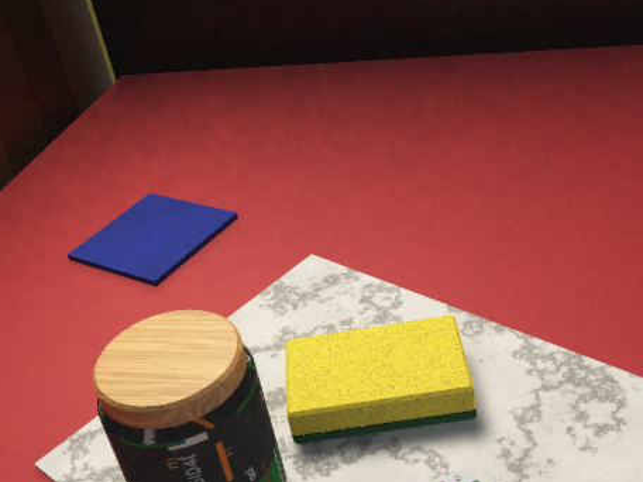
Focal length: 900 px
How much more distant from the viewpoint is point x=481, y=372 than the jar at x=191, y=429?
(A) 2.5 in
(B) 5.2 in
(C) 10.8 in
(D) 22.3 in
B
How much more distant from the viewpoint is the tile at x=152, y=238 than the sponge at x=377, y=379?
(A) 17.5 in
(B) 8.9 in
B
How much more distant from the viewpoint is point x=337, y=52 than point x=182, y=345?
(A) 15.3 in
(B) 10.6 in
(C) 32.2 in
(D) 22.2 in
D
Which is closer to where the photo was taken from, point x=319, y=344 or point x=117, y=345?
(A) point x=117, y=345
(B) point x=319, y=344
A
